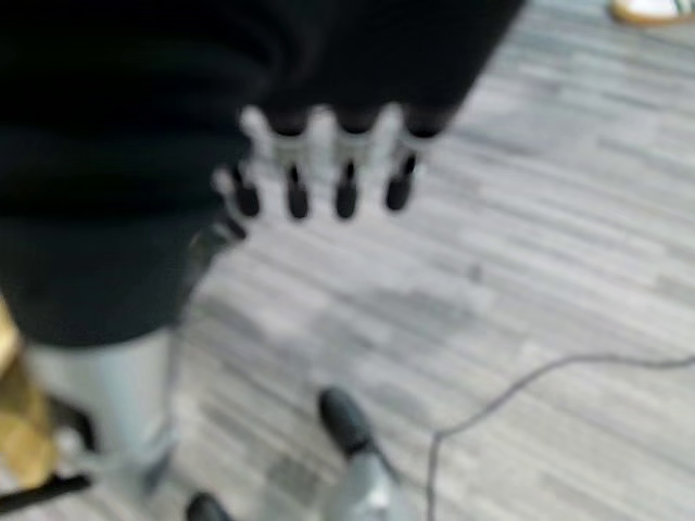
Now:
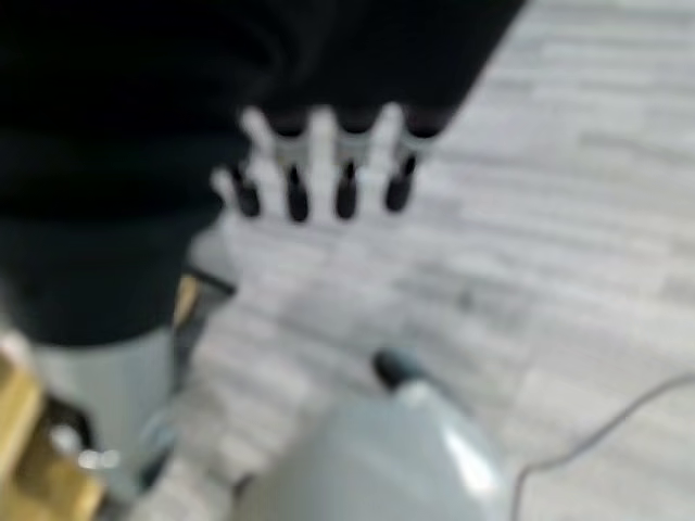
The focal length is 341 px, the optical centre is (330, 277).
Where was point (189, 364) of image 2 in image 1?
[190, 301]
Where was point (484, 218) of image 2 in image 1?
[502, 200]
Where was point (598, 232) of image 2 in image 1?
[605, 227]
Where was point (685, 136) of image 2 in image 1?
[691, 154]
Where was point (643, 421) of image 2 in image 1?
[623, 398]
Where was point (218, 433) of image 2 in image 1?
[215, 371]
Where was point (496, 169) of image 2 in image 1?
[519, 157]
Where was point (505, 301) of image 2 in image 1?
[512, 278]
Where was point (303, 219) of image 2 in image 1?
on the gripper
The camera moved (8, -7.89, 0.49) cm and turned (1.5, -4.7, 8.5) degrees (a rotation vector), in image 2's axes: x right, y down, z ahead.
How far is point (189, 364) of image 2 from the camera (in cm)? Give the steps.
Match in image 1: (190, 301)
Lens distortion: small
With the camera's turn undone = (190, 301) rotated by (-1.5, 4.7, -8.5) degrees = (227, 327)
Parallax in x = 227 - 189 = 38 px
Pixels from centre = 227 - 330 = -103 px
Depth = (focal length × move right - pixels from centre × move ahead) / parallax = (341 × 8 - (-103) × 0.49) / 38 = (2728 - (-50.47)) / 38 = 2778.47 / 38 = 73.1 cm
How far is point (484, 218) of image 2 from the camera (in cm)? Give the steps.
Match in image 1: (502, 200)
Lens distortion: small
With the camera's turn undone = (502, 200) rotated by (-1.5, 4.7, -8.5) degrees = (524, 179)
Parallax in x = 524 - 484 = 40 px
Pixels from centre = 524 - 330 = 194 px
Depth = (focal length × move right - pixels from centre × move ahead) / parallax = (341 × 8 - 194 × 0.49) / 40 = (2728 - 95.06) / 40 = 2632.94 / 40 = 65.8 cm
